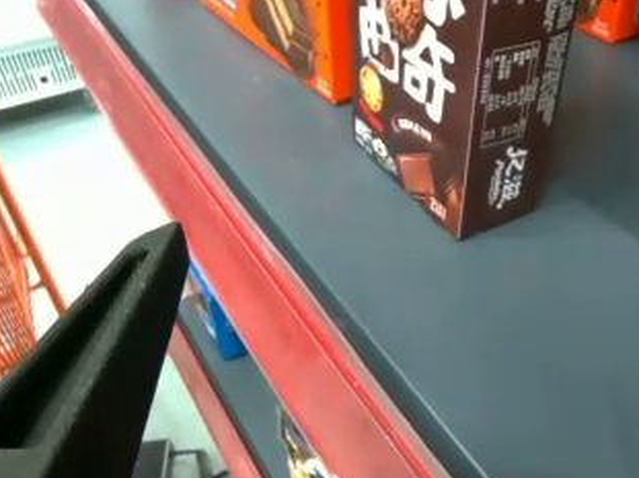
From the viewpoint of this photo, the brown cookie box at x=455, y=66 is 0.267 m away.
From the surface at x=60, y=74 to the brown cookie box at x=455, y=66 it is 1.753 m.
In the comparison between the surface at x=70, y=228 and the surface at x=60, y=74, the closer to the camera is the surface at x=70, y=228.
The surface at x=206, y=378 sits 0.682 m from the camera.
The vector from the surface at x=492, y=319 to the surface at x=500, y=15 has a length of 0.117 m.
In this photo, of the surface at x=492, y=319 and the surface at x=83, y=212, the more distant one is the surface at x=83, y=212.
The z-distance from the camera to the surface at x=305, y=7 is 0.373 m.
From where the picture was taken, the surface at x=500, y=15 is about 0.246 m away.
